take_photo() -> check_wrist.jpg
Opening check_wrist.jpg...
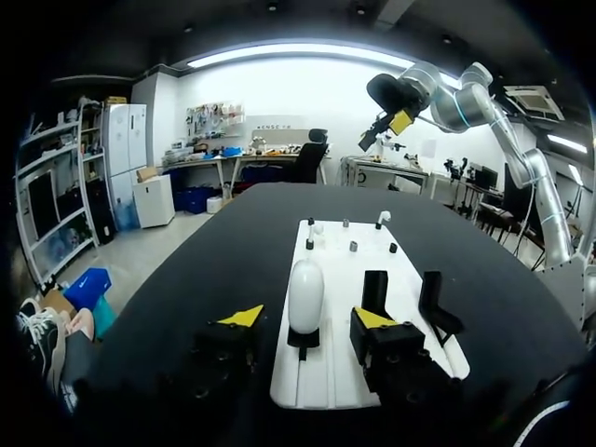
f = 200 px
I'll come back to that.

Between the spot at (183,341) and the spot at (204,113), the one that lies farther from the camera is the spot at (204,113).
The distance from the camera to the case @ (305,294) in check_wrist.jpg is 11.9 cm.
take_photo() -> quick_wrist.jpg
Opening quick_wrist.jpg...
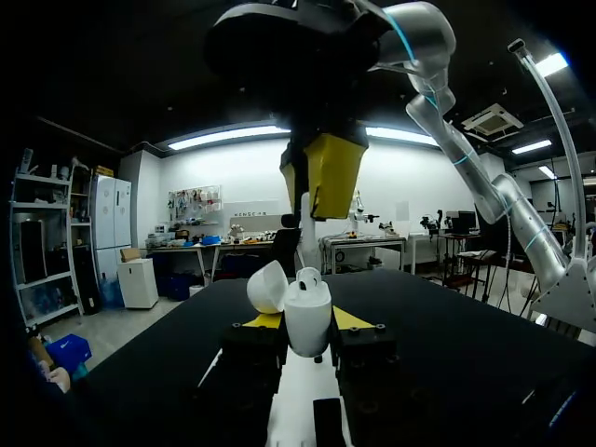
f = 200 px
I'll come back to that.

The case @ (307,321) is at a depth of 8.3 cm.
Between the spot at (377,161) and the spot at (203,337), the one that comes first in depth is the spot at (203,337).
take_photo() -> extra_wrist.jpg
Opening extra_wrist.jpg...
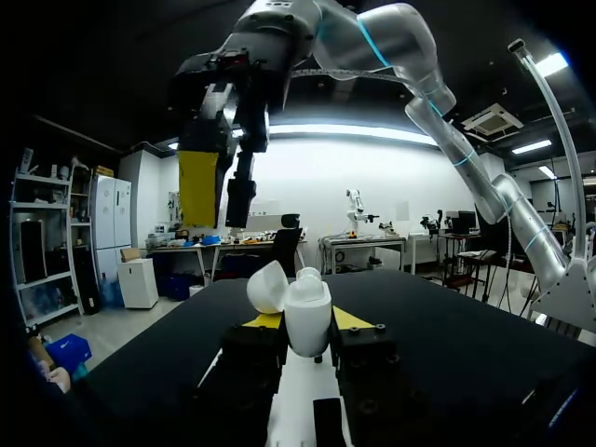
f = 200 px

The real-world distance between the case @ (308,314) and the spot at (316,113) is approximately 337.0 cm.
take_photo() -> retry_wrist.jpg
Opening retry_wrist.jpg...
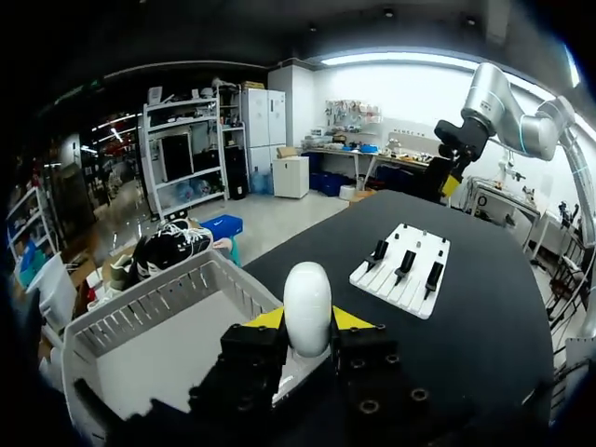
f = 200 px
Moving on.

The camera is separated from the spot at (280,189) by 293.6 cm.
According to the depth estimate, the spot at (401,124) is 259.6 cm from the camera.
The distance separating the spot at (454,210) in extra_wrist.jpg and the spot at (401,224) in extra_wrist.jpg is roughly 186.2 cm.
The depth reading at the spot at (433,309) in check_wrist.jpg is 14.6 cm.
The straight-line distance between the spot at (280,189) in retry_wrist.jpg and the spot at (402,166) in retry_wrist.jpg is 190.7 cm.
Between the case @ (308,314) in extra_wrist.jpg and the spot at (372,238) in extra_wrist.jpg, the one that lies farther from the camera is the spot at (372,238) in extra_wrist.jpg.
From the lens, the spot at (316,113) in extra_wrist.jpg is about 277.9 cm away.
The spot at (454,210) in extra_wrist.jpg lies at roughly 328.4 cm from the camera.
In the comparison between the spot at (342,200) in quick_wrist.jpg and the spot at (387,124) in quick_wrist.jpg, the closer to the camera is the spot at (342,200) in quick_wrist.jpg.
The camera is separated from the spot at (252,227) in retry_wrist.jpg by 217.1 cm.
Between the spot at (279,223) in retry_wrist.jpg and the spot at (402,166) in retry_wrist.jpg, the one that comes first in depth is the spot at (279,223) in retry_wrist.jpg.
